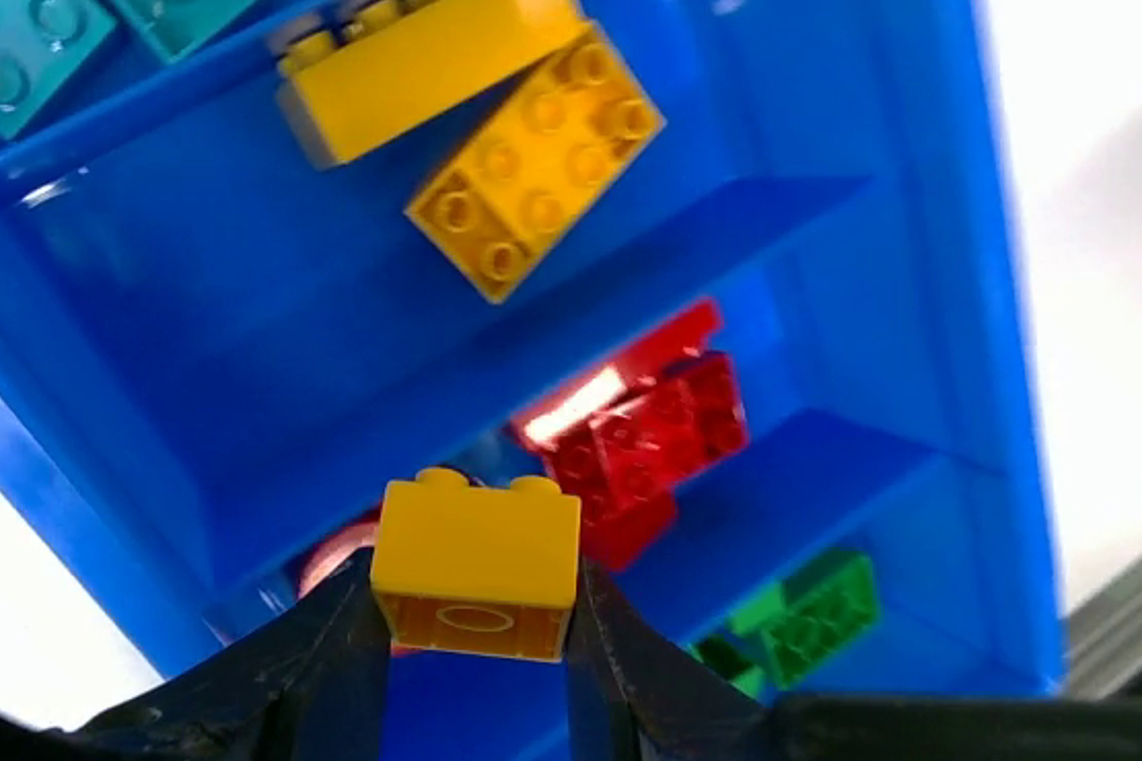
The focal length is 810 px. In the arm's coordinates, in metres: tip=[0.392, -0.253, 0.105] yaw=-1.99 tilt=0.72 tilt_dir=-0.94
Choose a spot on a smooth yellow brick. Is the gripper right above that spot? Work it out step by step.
Smooth yellow brick: pixel (416, 64)
Going straight down, the gripper lands at: (477, 574)
Offset right in the picture ≈ 0.006 m (measured parallel to the ground, though from here the point appears left of the landing spot)
Offset up in the picture ≈ 0.096 m
Picture right, in the arm's axes = (cos(yaw), sin(yaw)) = (cos(-1.99), sin(-1.99)) = (-0.407, -0.913)
Picture up, in the arm's axes = (-sin(yaw), cos(yaw)) = (0.913, -0.407)
Move = offset right * picture right + offset up * picture up = 0.006 * (-0.407, -0.913) + 0.096 * (0.913, -0.407) = (0.085, -0.045) m
New position = tip + move = (0.392, -0.253) + (0.085, -0.045) = (0.477, -0.298) m
Distance to move = sqrt(0.085^2 + (-0.045)^2) = 0.096 m
Lined up (within 0.02 m)? 0.096 >= 0.02, so no
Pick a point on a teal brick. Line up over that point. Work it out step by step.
Teal brick: pixel (1, 46)
Going straight down, the gripper lands at: (477, 574)
Offset right in the picture ≈ -0.071 m
Offset up in the picture ≈ 0.094 m
Picture right, in the arm's axes = (cos(yaw), sin(yaw)) = (cos(-1.99), sin(-1.99)) = (-0.407, -0.913)
Picture up, in the arm's axes = (-sin(yaw), cos(yaw)) = (0.913, -0.407)
Move = offset right * picture right + offset up * picture up = -0.071 * (-0.407, -0.913) + 0.094 * (0.913, -0.407) = (0.115, 0.027) m
New position = tip + move = (0.392, -0.253) + (0.115, 0.027) = (0.507, -0.226) m
Distance to move = sqrt(0.115^2 + 0.027^2) = 0.118 m
Lined up to begin with (within 0.02 m)? 0.118 >= 0.02, so no
